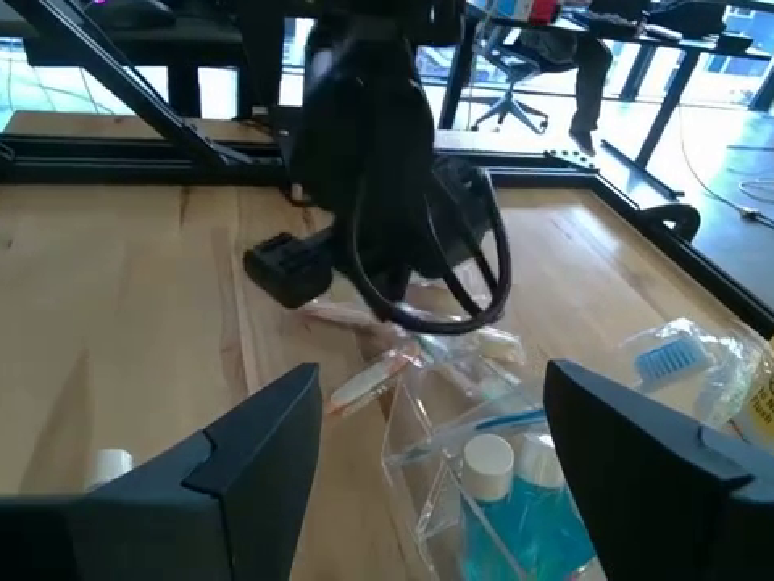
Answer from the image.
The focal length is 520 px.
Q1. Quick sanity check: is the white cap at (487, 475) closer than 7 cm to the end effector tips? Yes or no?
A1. no

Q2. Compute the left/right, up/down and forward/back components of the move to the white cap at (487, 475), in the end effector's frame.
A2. 3.1 cm to the right, 10.2 cm down, 9.0 cm forward

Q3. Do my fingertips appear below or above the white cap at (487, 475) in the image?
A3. above

